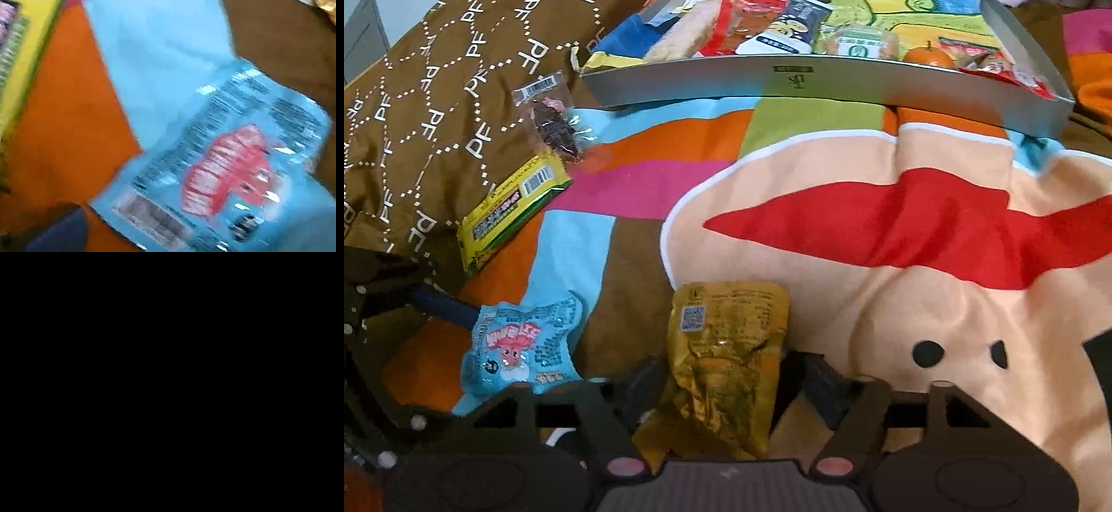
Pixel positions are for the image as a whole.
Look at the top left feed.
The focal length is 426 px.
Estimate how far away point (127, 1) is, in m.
0.172
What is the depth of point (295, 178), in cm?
16.2
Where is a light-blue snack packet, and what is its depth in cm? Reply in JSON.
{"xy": [225, 193], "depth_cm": 15.3}
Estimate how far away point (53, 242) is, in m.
0.108
